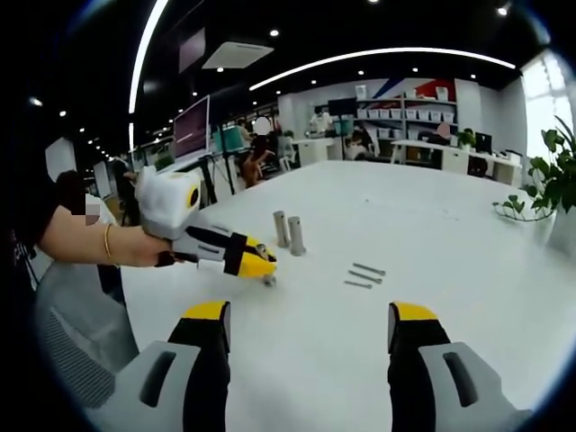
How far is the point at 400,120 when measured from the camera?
4096mm

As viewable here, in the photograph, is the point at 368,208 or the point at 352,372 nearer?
the point at 352,372

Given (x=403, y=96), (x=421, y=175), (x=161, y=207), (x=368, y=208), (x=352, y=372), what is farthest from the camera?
(x=403, y=96)

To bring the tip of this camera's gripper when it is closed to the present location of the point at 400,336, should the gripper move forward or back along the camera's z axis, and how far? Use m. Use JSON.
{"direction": "back", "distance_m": 0.035}

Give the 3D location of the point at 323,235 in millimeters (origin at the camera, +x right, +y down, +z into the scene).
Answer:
(46, 30, 370)

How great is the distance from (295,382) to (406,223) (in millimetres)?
362

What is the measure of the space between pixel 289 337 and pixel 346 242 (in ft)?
0.668

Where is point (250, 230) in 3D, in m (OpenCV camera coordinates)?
(-0.113, 0.025, 0.425)

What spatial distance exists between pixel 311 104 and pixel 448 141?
4.175 m

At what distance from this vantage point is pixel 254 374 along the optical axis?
140mm

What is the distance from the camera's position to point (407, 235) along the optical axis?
0.329 metres

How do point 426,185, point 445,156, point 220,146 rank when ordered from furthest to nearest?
point 445,156 → point 220,146 → point 426,185

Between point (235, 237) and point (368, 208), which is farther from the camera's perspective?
point (368, 208)

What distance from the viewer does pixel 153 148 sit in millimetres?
3796

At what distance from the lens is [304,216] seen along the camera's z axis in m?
0.460

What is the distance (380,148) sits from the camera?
15.516 ft

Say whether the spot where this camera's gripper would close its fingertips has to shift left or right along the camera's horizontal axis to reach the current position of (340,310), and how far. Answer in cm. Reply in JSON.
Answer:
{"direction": "right", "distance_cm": 4.4}

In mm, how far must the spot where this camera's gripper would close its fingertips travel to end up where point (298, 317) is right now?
98

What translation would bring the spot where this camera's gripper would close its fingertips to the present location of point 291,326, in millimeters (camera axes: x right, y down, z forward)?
(-15, 61, 70)

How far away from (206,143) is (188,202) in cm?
55.9

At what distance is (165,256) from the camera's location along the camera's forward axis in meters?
0.193

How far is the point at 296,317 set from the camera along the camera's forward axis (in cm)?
20.7

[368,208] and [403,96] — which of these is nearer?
[368,208]

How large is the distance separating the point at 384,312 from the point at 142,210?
298 mm

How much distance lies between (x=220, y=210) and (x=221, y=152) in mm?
1488

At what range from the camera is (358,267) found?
0.273 m

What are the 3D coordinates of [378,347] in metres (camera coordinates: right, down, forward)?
(0.081, 0.133, 0.153)
